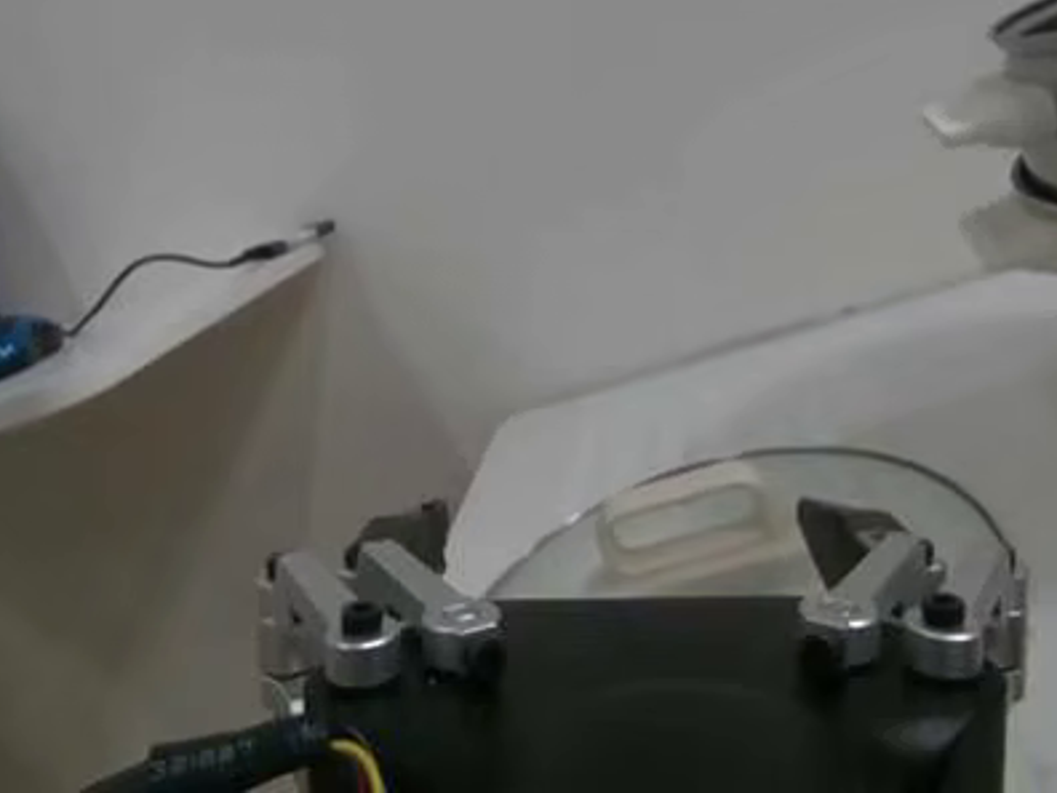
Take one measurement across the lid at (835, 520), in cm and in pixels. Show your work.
Actual span ≈ 24.6 cm
Endpoints: (569, 524), (988, 519)
Span in the image = √((988 - 569)² + (524 - 519)²) = 419 px
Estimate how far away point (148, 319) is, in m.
0.602
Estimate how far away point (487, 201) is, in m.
0.748
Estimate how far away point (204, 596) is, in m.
0.892
